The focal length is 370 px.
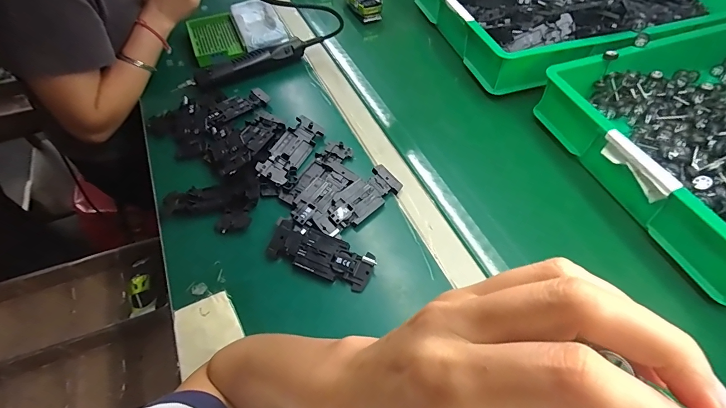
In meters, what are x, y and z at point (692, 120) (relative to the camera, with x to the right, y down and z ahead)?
(0.468, -0.118, 0.531)

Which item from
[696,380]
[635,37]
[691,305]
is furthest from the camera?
[635,37]

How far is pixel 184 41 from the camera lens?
0.695 meters

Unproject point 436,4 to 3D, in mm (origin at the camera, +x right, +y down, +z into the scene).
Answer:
(142, -388, 724)

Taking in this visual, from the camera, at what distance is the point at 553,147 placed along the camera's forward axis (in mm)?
566

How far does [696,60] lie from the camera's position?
645 millimetres

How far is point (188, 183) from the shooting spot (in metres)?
0.508

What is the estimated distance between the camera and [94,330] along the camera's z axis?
0.610 m

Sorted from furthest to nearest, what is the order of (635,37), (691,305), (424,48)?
1. (424,48)
2. (635,37)
3. (691,305)

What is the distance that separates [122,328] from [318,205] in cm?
41.7

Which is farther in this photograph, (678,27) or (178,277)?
(678,27)

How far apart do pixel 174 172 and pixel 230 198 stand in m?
0.119

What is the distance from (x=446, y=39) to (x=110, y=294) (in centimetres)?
77.5

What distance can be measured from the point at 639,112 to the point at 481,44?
264mm

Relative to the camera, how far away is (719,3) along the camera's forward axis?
0.738m

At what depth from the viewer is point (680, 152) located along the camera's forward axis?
1.533ft

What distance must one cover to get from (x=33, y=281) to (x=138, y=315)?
227 mm

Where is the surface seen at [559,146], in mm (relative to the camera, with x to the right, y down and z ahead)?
(296, -86, 562)

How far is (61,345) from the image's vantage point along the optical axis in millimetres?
597

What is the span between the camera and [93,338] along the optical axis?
0.613m

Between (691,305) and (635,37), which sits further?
(635,37)

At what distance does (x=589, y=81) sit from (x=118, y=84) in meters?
0.737

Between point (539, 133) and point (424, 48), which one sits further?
point (424, 48)
